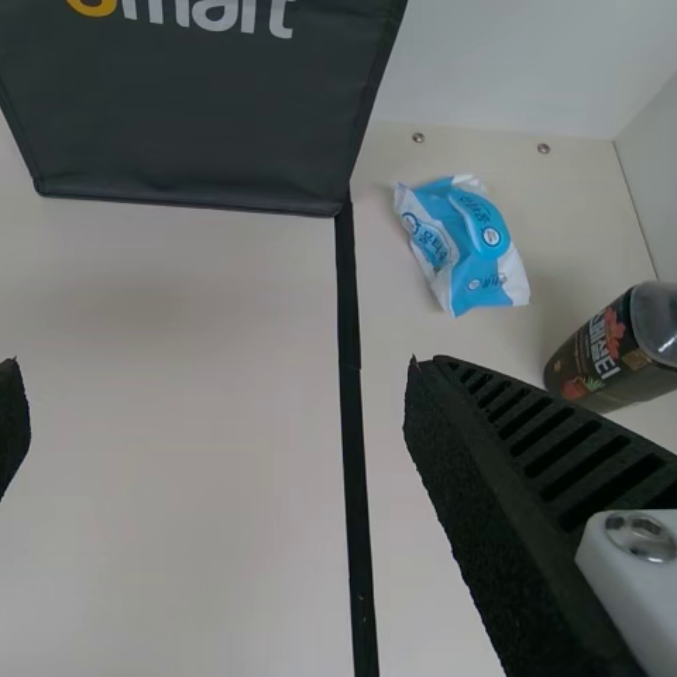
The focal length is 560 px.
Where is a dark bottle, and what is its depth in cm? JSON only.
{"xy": [639, 349], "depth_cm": 36.9}
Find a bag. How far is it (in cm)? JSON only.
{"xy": [232, 105], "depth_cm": 42.8}
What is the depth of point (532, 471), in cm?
8.0
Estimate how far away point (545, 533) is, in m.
0.068
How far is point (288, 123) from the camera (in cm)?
44.3
